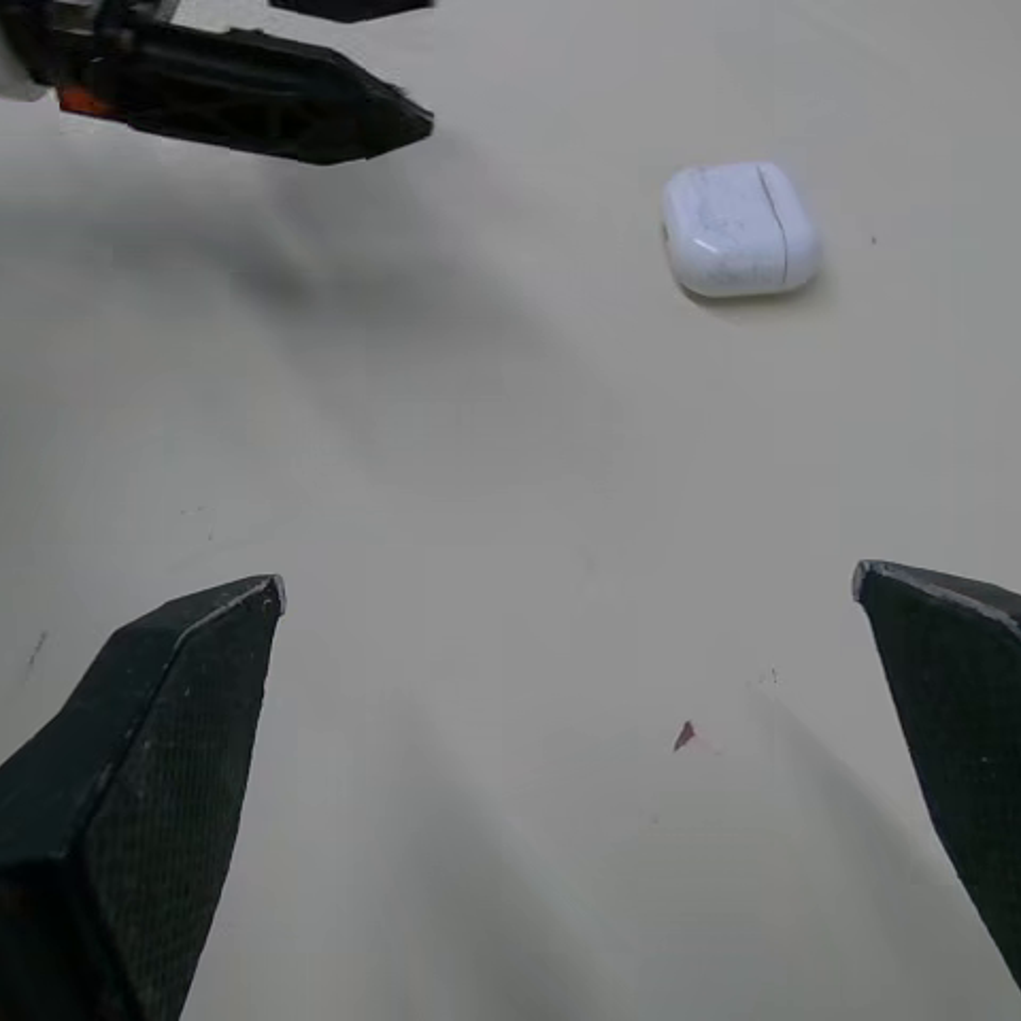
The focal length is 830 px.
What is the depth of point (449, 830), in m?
0.164
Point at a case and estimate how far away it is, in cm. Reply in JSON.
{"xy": [741, 228], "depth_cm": 25.9}
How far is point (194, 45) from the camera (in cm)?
20.9
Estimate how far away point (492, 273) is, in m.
0.278
